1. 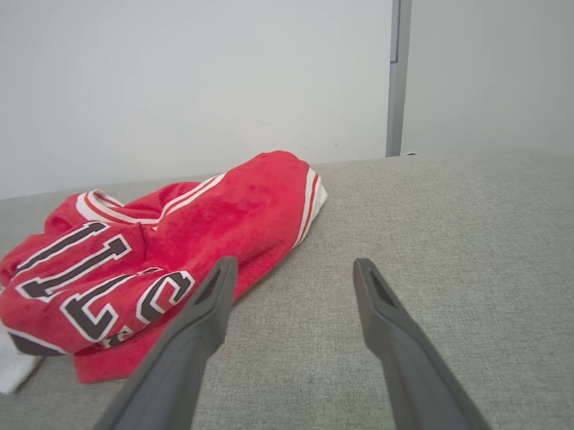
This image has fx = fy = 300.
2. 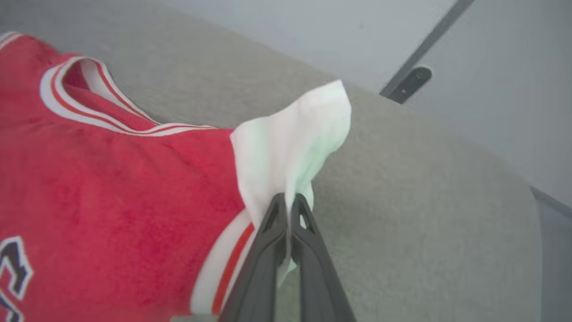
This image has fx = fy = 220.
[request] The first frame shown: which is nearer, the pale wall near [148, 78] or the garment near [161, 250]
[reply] garment
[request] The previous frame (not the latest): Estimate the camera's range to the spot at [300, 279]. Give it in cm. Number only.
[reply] 22.1
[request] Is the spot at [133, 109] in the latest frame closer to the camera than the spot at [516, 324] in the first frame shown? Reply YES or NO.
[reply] NO
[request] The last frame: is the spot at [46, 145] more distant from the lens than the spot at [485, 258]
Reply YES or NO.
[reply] NO
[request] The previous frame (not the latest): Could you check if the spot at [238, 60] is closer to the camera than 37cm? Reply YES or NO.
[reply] NO
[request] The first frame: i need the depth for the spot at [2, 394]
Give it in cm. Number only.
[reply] 18.1
